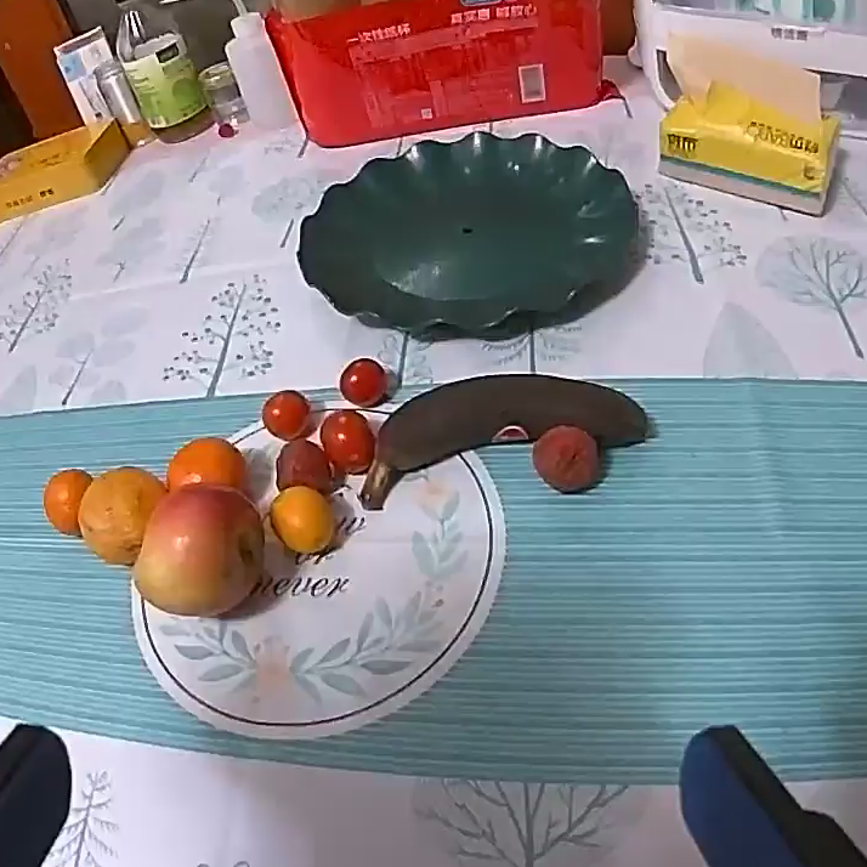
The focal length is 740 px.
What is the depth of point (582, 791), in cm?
28.9
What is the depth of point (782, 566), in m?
0.321
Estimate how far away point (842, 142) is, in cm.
50.4
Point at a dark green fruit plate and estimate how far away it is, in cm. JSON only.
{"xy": [464, 237], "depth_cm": 50.9}
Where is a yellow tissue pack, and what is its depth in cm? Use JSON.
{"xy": [734, 143], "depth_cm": 45.2}
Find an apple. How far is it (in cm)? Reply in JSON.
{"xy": [200, 560], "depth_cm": 33.8}
